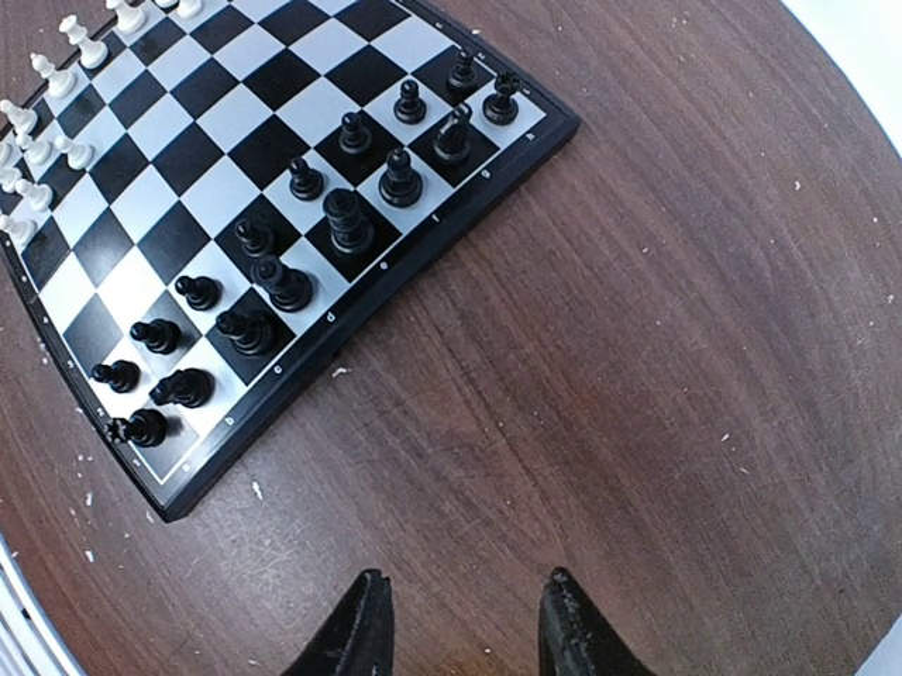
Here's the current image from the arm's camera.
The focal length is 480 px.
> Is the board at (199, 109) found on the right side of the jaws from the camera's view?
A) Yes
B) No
B)
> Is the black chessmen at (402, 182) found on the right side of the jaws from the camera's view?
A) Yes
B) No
B)
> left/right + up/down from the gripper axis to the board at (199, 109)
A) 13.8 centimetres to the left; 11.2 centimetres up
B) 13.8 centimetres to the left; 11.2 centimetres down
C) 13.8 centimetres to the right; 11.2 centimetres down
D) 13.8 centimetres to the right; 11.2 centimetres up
A)
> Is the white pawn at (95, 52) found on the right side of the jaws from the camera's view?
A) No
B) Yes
A)
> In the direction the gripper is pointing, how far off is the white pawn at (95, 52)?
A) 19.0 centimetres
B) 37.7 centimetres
A)
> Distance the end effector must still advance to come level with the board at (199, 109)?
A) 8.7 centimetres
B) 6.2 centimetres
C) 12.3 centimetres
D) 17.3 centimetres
D)
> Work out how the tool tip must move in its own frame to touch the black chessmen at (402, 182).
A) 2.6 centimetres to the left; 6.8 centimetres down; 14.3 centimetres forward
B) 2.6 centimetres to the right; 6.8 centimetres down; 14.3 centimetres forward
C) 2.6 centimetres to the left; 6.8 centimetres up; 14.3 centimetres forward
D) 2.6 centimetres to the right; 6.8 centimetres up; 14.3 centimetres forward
C)
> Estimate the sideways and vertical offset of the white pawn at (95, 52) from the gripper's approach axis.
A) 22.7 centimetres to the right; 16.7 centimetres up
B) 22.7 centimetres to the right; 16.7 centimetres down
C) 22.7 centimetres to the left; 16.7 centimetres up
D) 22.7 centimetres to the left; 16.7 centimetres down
C)
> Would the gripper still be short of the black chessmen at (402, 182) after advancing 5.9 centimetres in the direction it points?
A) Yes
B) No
A)
